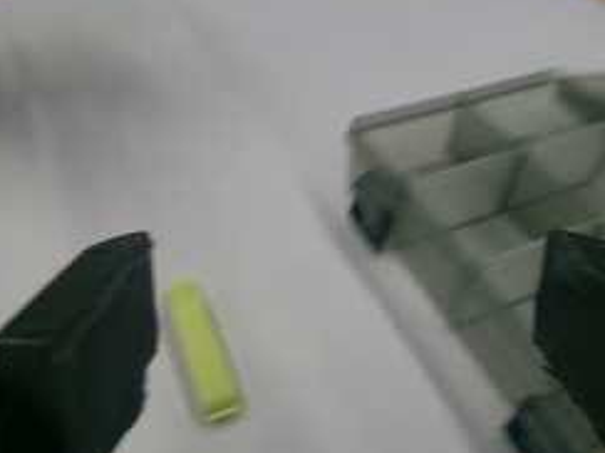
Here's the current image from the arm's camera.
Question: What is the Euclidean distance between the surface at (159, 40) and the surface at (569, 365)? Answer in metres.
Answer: It's about 0.370 metres.

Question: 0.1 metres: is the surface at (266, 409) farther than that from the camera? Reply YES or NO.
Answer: YES

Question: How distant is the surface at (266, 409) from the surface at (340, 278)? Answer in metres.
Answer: Estimated: 0.070 metres.

